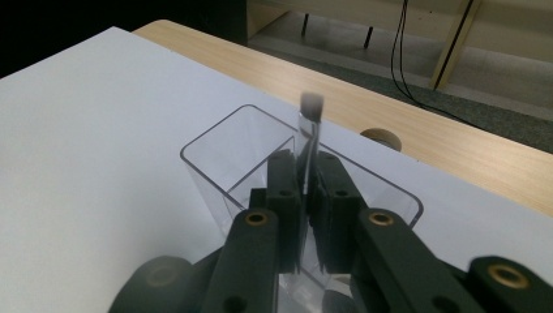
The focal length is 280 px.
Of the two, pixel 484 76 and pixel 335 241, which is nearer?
pixel 335 241

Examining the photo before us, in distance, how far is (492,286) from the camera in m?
0.050

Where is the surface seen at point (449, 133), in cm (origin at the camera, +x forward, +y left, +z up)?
(32.6, -20.2, 2.7)

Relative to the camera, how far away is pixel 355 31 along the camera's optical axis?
1818 mm

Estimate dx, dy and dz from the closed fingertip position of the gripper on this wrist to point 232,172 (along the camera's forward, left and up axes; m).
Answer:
(0.098, 0.041, -0.004)

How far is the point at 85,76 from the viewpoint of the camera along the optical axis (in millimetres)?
435

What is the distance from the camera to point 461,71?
1.448 m

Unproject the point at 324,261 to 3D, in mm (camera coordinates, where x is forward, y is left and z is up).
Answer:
(81, -14, -30)

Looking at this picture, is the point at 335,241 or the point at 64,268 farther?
the point at 64,268

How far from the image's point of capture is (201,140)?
0.591ft

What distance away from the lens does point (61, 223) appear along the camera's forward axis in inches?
10.48

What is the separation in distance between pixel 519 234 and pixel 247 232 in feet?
0.849

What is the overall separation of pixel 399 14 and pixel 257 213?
1.409 metres

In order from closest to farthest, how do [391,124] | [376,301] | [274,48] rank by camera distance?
[376,301]
[391,124]
[274,48]

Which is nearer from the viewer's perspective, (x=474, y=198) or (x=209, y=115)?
(x=474, y=198)

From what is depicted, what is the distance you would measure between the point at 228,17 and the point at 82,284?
4.152 feet

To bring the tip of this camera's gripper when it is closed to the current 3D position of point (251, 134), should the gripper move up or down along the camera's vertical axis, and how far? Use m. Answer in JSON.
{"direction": "up", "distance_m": 0.024}

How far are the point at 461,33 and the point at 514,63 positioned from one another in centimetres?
57.4

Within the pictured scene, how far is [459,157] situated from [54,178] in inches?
17.30

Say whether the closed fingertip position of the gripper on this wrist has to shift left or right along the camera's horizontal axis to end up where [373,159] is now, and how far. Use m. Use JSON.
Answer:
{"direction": "right", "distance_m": 0.089}

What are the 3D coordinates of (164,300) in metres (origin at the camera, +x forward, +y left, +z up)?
(0.049, 0.019, -0.025)

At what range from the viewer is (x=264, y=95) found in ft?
1.199

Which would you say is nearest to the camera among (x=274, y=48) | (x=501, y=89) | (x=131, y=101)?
(x=131, y=101)

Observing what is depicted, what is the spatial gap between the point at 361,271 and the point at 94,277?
0.798 feet

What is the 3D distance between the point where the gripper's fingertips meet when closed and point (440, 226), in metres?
0.181

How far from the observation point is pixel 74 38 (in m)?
0.858

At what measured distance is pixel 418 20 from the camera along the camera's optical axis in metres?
1.191
